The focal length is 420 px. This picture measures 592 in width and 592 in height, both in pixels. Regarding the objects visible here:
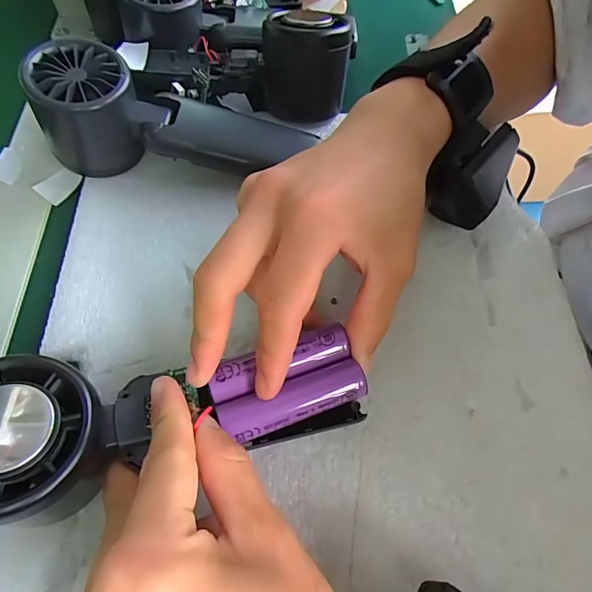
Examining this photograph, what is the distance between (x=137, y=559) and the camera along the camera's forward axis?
10.4 cm

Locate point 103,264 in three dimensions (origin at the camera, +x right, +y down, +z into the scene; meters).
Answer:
(-0.108, -0.018, 0.233)

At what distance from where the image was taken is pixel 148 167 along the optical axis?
26.6cm

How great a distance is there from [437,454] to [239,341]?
111mm

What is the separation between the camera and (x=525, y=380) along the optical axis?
20.9cm

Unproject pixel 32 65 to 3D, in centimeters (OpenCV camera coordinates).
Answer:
(-13.7, -12.0, 21.7)

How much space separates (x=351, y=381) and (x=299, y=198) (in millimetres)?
84

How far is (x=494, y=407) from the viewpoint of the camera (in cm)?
20.5

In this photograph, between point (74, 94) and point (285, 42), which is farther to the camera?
point (285, 42)

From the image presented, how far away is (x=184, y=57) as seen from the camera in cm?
28.4

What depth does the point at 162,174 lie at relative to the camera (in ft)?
0.871

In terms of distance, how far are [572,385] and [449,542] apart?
3.87 inches

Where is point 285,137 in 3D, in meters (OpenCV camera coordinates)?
(-0.006, -0.098, 0.257)

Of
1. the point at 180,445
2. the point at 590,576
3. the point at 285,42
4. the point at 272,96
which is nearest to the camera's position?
the point at 180,445

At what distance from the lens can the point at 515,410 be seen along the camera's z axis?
8.02 inches

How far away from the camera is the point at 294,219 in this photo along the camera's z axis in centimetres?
15.3

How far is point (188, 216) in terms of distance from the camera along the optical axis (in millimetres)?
251

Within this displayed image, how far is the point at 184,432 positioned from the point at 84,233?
15.2 cm

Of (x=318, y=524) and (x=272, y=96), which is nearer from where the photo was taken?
(x=318, y=524)

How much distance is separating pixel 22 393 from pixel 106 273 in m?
0.097

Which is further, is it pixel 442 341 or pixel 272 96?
pixel 272 96

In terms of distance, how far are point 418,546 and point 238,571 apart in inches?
3.92

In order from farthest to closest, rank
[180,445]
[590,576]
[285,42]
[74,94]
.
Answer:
[285,42] > [74,94] > [590,576] > [180,445]
